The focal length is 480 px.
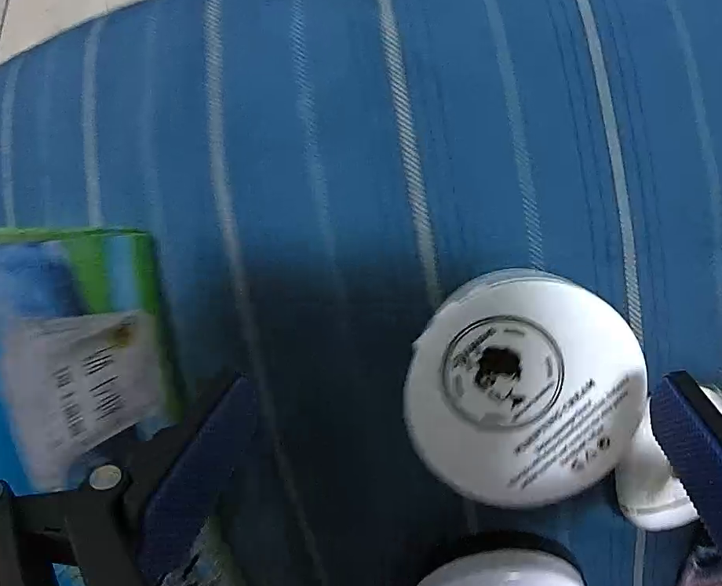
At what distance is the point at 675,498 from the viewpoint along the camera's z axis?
127 mm

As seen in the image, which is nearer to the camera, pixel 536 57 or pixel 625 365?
pixel 625 365

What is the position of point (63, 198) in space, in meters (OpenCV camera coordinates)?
(-0.131, -0.035, 0.178)

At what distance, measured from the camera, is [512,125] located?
0.138 m

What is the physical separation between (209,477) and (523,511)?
0.118 meters

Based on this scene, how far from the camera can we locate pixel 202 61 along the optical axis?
0.156 meters

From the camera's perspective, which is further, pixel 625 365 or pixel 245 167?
pixel 245 167

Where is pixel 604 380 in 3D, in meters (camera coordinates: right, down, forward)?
(0.061, 0.024, 0.111)

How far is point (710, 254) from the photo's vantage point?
0.428ft

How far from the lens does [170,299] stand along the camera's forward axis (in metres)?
0.172

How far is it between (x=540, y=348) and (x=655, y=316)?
0.058 meters

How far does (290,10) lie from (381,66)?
41 mm

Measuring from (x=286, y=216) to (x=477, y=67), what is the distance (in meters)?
0.080

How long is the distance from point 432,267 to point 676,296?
8.4cm

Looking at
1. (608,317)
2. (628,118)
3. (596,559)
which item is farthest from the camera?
(596,559)

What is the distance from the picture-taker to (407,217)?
150 mm

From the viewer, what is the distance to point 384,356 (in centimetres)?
15.9

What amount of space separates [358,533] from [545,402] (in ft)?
0.330

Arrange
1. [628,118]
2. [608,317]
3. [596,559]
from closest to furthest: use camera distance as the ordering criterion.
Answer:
[608,317], [628,118], [596,559]

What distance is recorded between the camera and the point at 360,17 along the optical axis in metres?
0.143

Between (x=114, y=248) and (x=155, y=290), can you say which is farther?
(x=155, y=290)

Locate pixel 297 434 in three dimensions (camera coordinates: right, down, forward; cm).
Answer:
(-2.4, 5.1, 17.0)

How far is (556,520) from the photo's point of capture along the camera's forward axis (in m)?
0.157
